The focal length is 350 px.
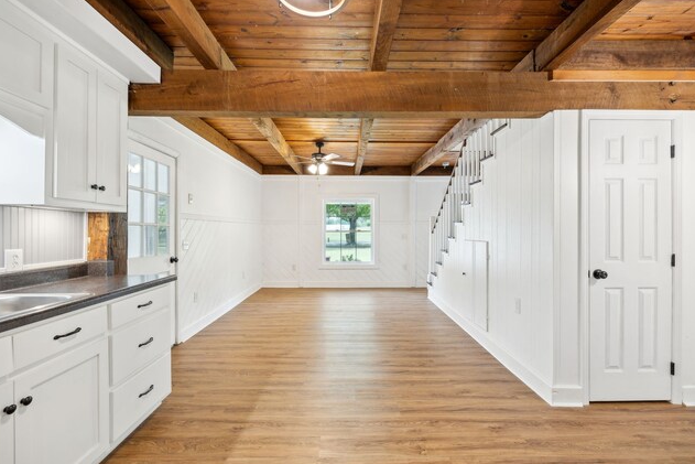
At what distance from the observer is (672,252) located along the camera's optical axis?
2636mm

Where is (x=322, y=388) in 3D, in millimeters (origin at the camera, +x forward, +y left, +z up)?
(2836, 205, -1269)

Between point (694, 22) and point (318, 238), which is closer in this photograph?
point (694, 22)

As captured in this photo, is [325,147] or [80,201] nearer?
[80,201]

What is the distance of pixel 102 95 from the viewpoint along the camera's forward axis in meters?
2.33

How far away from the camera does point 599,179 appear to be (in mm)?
2637

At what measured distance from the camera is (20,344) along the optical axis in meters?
1.38

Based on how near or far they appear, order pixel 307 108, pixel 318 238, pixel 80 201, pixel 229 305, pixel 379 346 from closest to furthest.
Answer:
pixel 80 201 < pixel 307 108 < pixel 379 346 < pixel 229 305 < pixel 318 238

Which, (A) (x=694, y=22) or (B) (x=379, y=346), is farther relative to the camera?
(B) (x=379, y=346)

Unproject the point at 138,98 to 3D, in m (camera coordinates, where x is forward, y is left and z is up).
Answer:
(2.62, 1.57, 1.00)

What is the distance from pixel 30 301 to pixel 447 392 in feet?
9.18

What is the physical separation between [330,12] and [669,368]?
3.41m

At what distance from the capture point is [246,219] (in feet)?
21.5

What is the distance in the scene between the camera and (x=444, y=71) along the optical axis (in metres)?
2.77

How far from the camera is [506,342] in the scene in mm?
3371

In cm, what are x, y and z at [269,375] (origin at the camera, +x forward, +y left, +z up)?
(308, 69, -126)

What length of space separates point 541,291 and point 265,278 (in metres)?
5.99

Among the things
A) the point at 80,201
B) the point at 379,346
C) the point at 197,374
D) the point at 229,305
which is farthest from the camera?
the point at 229,305

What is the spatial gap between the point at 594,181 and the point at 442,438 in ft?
7.03

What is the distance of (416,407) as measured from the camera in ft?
8.36

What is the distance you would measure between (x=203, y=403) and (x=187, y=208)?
2.41 meters

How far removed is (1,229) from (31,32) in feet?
3.64

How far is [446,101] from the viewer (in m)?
2.63
